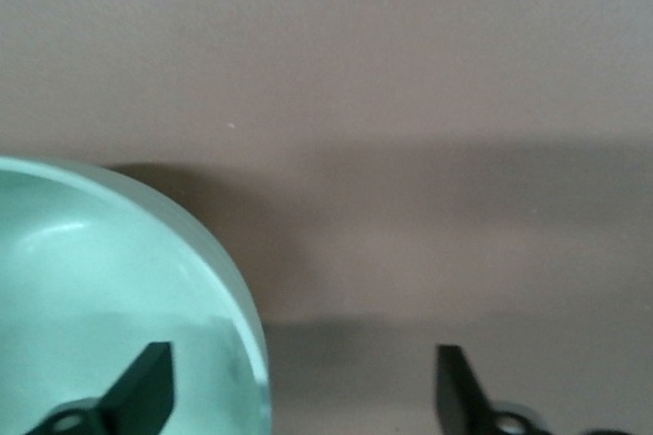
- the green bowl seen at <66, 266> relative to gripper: left 8.8cm, then up 2.7cm, then forward 1.7cm
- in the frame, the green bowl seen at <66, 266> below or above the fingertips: above
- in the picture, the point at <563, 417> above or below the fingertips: below
